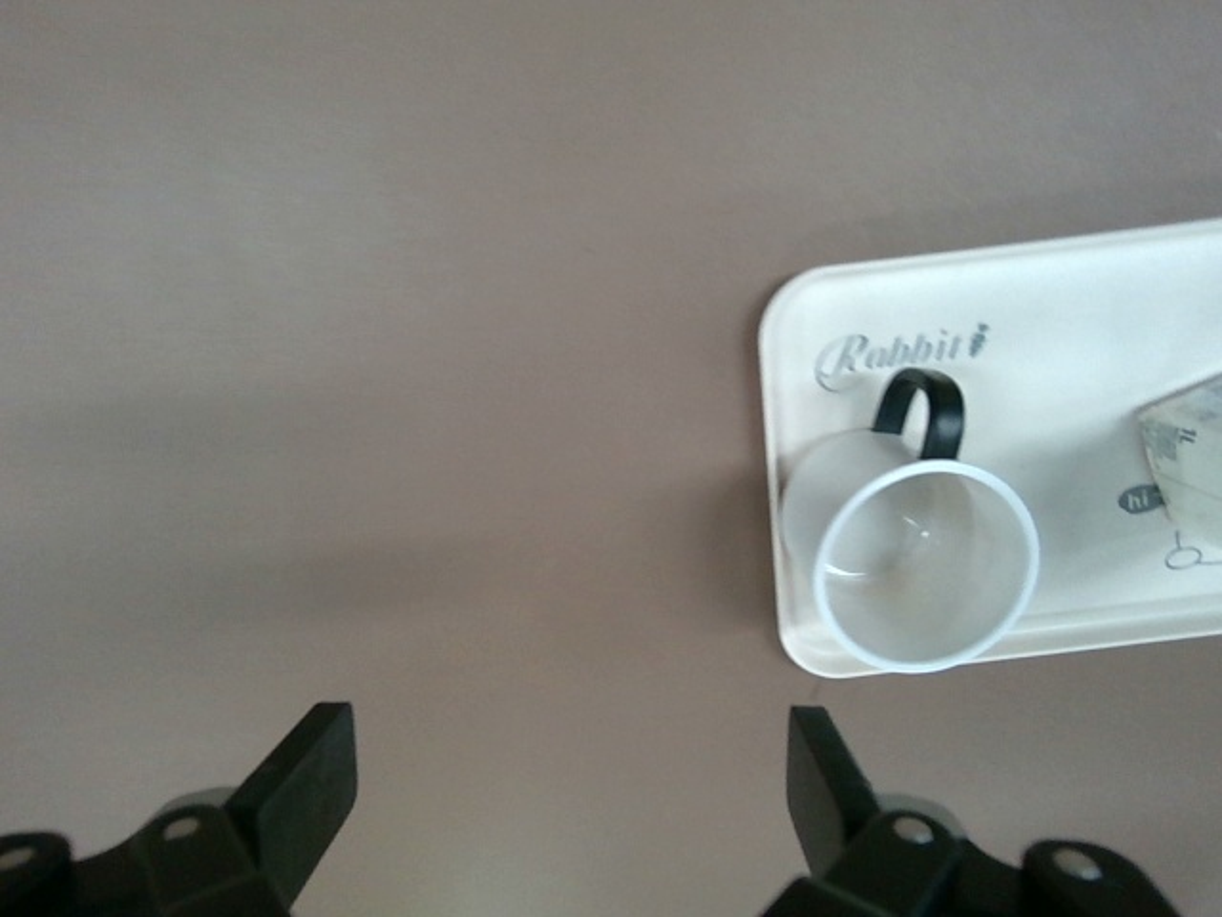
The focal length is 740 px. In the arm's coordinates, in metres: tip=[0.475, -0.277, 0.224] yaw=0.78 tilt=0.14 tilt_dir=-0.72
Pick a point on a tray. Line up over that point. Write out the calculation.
Tray: at (1062, 335)
Where the gripper would land: (592, 484)
Error right in the picture ≈ 0.238 m
Error up in the picture ≈ 0.074 m
Picture right, in the arm's axes = (cos(yaw), sin(yaw)) = (cos(0.78), sin(0.78)) = (0.711, 0.703)
Picture up, in the arm's axes = (-sin(yaw), cos(yaw)) = (-0.703, 0.711)
Move = error right × picture right + error up × picture up = 0.238 × (0.711, 0.703) + 0.074 × (-0.703, 0.711) = (0.117, 0.220) m
Target = tip + move = (0.475, -0.277) + (0.117, 0.220) = (0.592, -0.057) m
Distance to move = √(0.117² + 0.220²) = 0.249 m
Lined up before the move (within 0.02 m)? 0.249 ≥ 0.02, so no
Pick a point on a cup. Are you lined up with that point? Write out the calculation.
Cup: at (913, 549)
Where the gripper would land: (592, 484)
Error right in the picture ≈ 0.172 m
Error up in the picture ≈ -0.039 m
Picture right, in the arm's axes = (cos(yaw), sin(yaw)) = (cos(0.78), sin(0.78)) = (0.711, 0.703)
Picture up, in the arm's axes = (-sin(yaw), cos(yaw)) = (-0.703, 0.711)
Move = error right × picture right + error up × picture up = 0.172 × (0.711, 0.703) + (-0.039) × (-0.703, 0.711) = (0.150, 0.093) m
Target = tip + move = (0.475, -0.277) + (0.150, 0.093) = (0.625, -0.184) m
Distance to move = √(0.150² + 0.093²) = 0.176 m
Lined up (within 0.02 m)? 0.176 ≥ 0.02, so no
